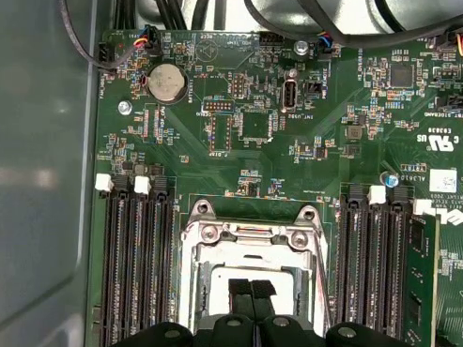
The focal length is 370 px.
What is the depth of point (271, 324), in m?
0.106
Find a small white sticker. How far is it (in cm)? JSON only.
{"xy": [442, 179], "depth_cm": 18.7}
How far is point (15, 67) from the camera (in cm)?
14.2
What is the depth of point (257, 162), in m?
0.198
